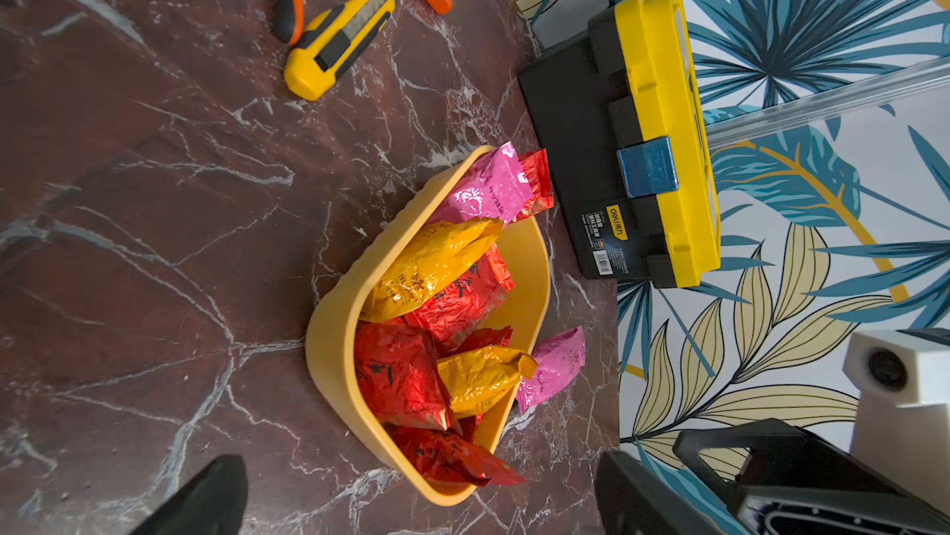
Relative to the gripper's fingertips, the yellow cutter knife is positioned 5.6 cm left, 10.4 cm up and 24.7 cm forward.
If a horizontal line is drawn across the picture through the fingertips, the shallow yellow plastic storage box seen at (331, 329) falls above it.
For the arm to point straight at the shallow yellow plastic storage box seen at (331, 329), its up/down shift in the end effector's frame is 3.9 cm down.
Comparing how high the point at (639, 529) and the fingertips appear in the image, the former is lower.
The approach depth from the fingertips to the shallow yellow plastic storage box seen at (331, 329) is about 10.6 cm.
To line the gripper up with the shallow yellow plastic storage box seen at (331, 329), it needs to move 5.0 cm left.
